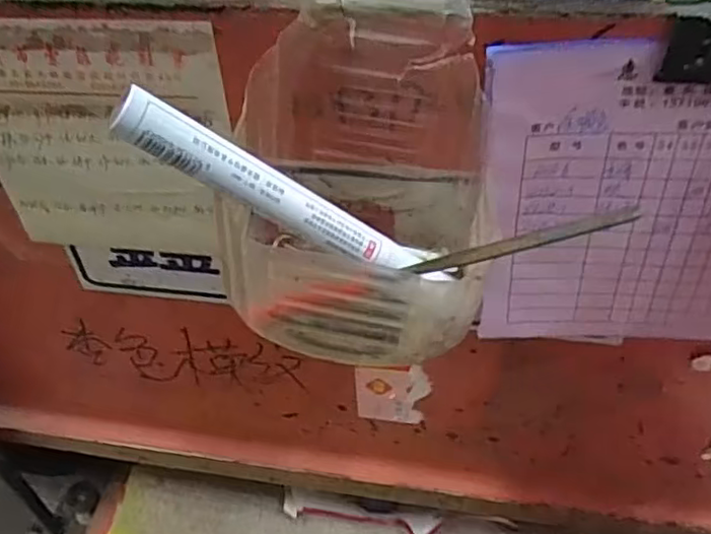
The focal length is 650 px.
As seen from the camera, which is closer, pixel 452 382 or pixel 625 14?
pixel 625 14

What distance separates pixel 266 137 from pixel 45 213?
14.7 centimetres

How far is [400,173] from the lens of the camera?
11.03 inches

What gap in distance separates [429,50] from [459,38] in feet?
0.040

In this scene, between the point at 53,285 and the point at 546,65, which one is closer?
the point at 546,65

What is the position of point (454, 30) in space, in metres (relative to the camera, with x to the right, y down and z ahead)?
(0.034, -0.082, 0.229)

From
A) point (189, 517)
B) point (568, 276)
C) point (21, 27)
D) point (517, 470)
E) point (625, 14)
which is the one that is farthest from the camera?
point (189, 517)

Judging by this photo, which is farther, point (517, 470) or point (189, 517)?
point (189, 517)

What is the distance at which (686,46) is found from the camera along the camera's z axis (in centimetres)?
22.4

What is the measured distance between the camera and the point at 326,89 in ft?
0.842

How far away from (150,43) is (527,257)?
18.6cm

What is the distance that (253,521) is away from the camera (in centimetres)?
50.6

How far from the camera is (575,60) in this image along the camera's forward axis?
0.775 ft

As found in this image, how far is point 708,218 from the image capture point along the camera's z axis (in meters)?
0.271

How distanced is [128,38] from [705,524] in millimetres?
433

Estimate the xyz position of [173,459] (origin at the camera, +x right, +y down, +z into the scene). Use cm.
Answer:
(-13.6, 14.4, 48.0)

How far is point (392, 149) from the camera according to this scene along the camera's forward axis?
274 millimetres

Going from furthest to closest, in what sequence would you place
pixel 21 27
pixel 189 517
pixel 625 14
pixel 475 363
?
pixel 189 517, pixel 475 363, pixel 21 27, pixel 625 14

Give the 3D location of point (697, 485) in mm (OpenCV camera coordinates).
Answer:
(205, 132, 403)

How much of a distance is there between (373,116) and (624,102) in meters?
0.093

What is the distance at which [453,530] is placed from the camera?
0.489 m

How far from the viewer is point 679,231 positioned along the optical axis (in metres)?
0.278

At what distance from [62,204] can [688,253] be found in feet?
0.969
